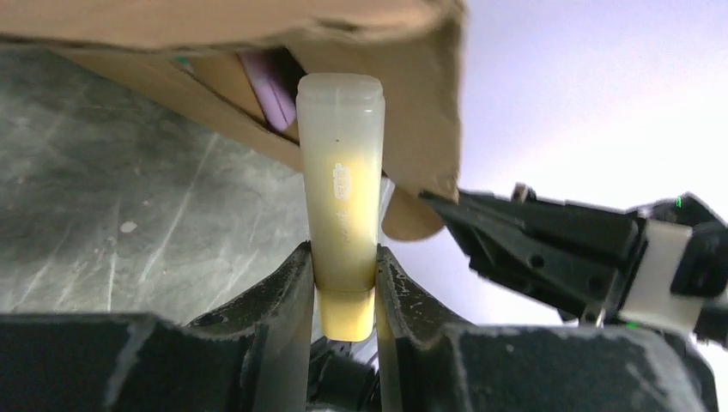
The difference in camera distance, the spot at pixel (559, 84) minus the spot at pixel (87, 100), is 490 mm.
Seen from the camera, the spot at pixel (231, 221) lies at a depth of 263 mm.
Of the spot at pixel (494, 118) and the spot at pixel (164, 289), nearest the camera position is the spot at pixel (164, 289).
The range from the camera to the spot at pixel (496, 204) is 231 mm.
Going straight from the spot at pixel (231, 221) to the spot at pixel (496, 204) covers 180 mm.
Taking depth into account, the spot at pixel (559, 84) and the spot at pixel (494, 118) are 121 mm apart.
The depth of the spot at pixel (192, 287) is 236 mm.
